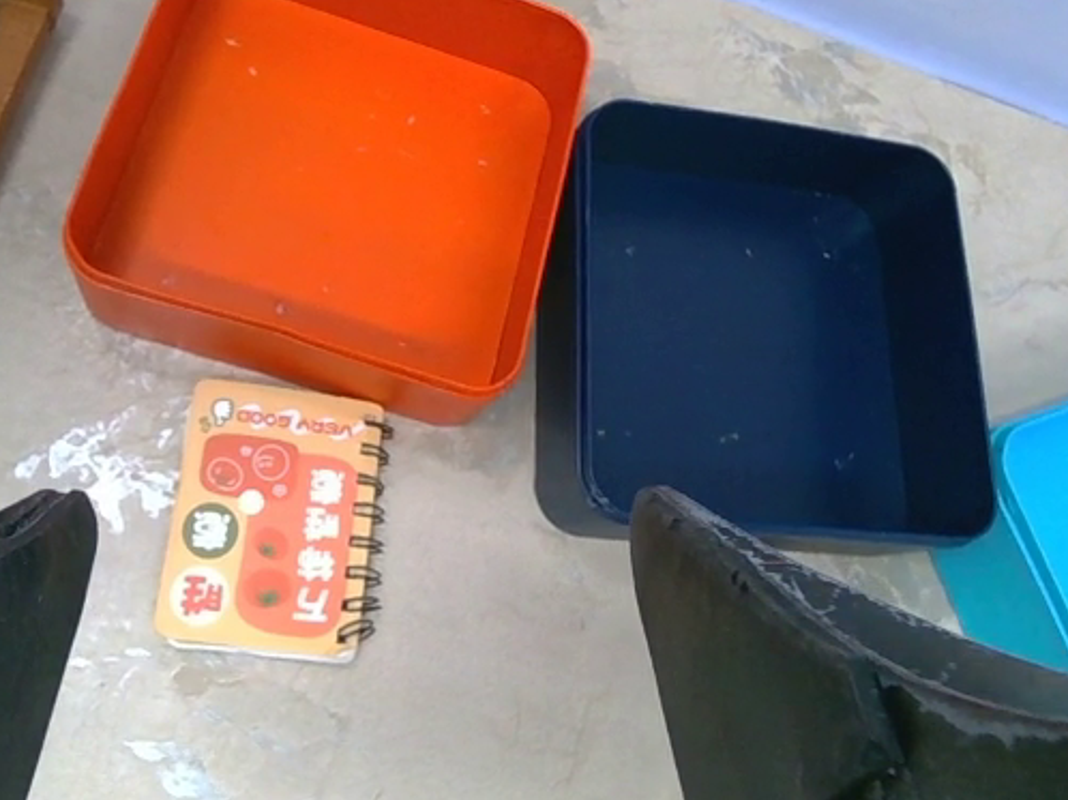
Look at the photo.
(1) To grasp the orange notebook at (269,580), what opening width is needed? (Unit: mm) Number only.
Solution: 81
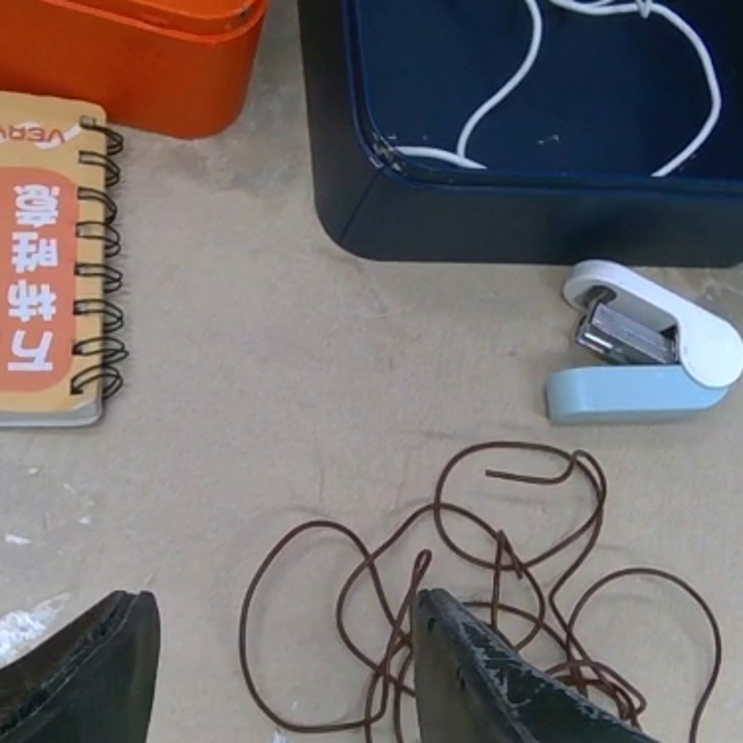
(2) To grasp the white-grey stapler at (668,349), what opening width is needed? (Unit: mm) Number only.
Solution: 56
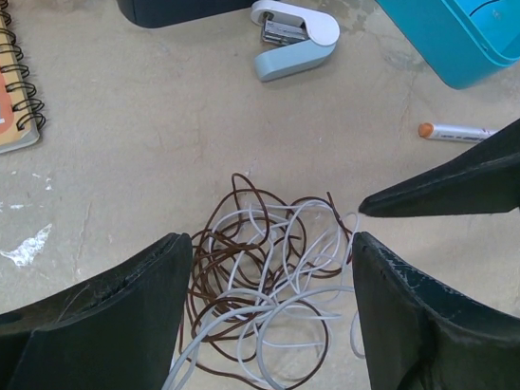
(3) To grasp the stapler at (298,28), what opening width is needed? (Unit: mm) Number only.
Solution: 58
